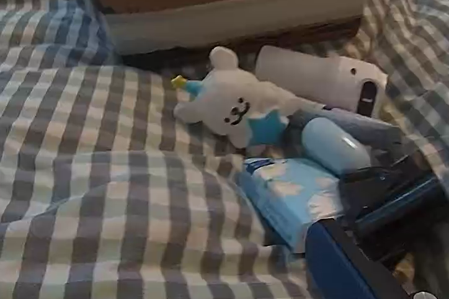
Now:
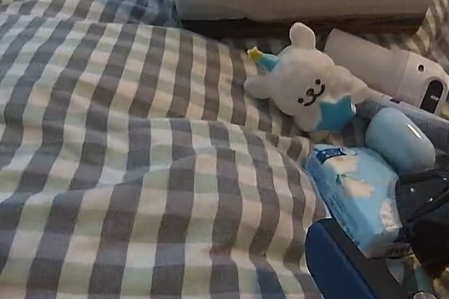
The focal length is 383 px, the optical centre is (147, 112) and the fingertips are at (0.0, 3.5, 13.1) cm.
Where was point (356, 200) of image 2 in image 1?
[285, 201]
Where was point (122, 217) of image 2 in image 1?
[41, 242]
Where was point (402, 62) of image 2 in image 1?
[334, 69]
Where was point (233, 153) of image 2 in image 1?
[148, 177]
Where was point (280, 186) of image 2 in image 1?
[195, 203]
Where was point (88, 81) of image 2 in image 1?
[21, 126]
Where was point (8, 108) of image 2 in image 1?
out of view
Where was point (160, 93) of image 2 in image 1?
[88, 130]
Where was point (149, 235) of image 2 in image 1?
[64, 257]
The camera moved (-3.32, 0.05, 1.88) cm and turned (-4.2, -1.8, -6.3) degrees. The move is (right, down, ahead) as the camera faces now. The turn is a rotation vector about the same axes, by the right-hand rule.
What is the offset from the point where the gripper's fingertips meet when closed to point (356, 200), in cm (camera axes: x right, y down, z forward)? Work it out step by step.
In image 1: (285, 201)
Lens distortion: too large to triangulate
Depth ~ 15.9 cm
Right of the camera ~ 9.9 cm
Down from the camera ~ 4.2 cm
Offset = (right, down, depth) - fingertips = (9.9, 4.2, 15.9) - (0.0, 3.5, 13.1) = (9.9, 0.7, 2.8) cm
Between the fingers? no
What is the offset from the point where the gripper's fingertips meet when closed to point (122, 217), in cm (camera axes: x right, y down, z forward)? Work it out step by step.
In image 1: (41, 242)
Lens distortion: too large to triangulate
Depth ~ 12.4 cm
Right of the camera = (x - centre x) * depth / focal length = (122 - 147) * 12.4 / 383 = -0.8 cm
Down from the camera = (y - centre y) * depth / focal length = (217 - 112) * 12.4 / 383 = 3.4 cm
Offset = (right, down, depth) - fingertips = (-0.8, 3.4, 12.4) - (0.0, 3.5, 13.1) = (-0.8, -0.1, -0.7) cm
Between the fingers? yes
